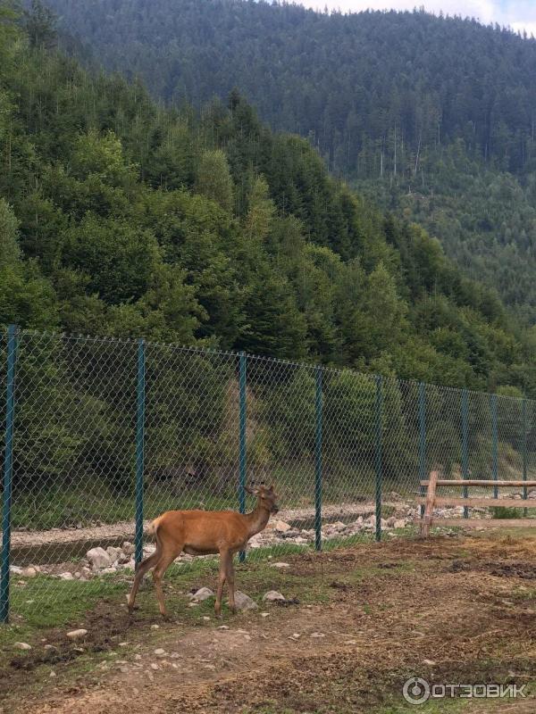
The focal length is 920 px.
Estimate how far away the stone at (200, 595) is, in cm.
963.3
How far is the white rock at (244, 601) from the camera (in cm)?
917.2
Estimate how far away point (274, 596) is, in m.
9.56
